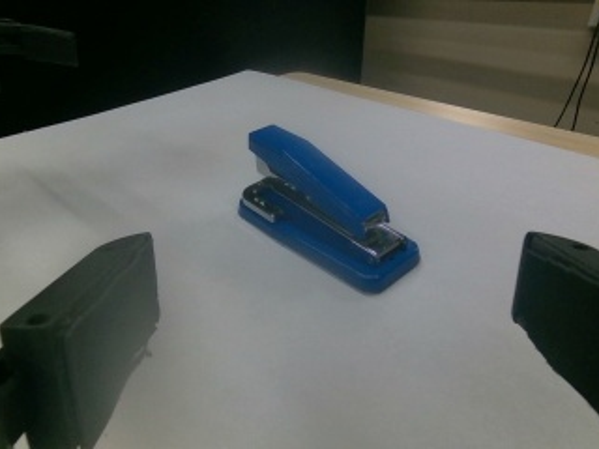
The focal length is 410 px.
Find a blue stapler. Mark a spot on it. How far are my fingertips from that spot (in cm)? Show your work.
Where the fingertips would meet: pixel (329, 247), depth: about 11.2 cm
Blue stapler: pixel (307, 204), depth: about 26.5 cm
Forward = object depth - fingertip depth = 26.5 - 11.2 = 15.3 cm
Right of the fingertips: about -0.2 cm
Down from the fingertips: about -1.9 cm
Straight-line distance = sqrt(forward^2 + right^2 + down^2) = sqrt(15.3^2 + (-0.2)^2 + (-1.9)^2) = 15.4 cm
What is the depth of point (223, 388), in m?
0.185
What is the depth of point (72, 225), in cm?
30.8
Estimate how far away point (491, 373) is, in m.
0.181
